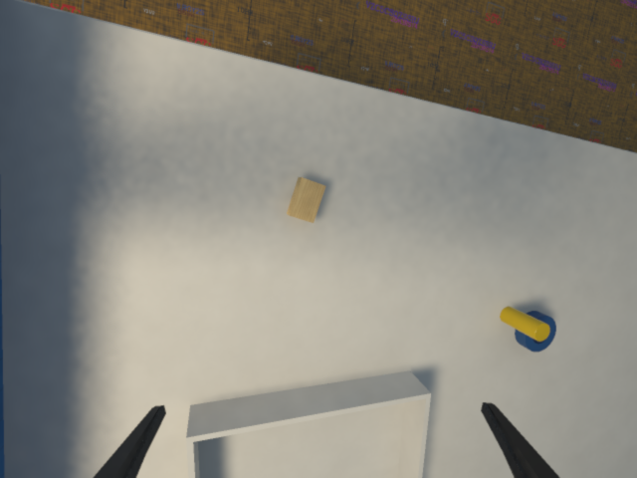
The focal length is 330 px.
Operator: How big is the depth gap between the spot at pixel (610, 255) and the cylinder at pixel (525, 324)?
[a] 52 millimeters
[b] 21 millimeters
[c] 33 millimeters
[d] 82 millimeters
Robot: d
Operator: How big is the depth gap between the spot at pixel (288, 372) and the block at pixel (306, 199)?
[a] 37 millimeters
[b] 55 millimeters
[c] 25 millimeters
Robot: b
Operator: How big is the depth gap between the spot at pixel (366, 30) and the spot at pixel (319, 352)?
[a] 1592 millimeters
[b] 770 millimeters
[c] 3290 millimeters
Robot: b
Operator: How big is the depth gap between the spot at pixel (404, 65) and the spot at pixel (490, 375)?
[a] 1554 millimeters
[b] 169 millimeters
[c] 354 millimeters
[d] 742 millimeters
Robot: d
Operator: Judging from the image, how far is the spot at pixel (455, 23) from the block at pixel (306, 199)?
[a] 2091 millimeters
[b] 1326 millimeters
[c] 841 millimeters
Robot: b
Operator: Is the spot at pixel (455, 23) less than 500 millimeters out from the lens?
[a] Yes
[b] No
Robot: b
